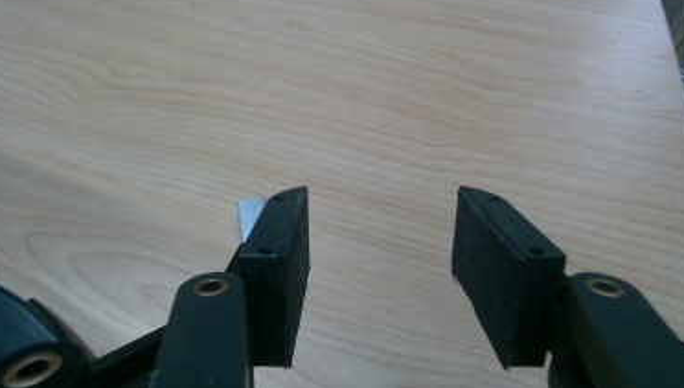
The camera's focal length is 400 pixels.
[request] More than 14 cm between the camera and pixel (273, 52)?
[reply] Yep
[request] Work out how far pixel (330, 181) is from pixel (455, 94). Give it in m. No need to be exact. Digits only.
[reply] 0.11
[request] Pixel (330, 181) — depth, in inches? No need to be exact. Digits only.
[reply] 8
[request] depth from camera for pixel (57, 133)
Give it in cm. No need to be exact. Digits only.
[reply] 23
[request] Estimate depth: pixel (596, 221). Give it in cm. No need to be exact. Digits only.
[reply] 18
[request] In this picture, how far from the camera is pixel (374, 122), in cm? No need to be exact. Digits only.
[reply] 23
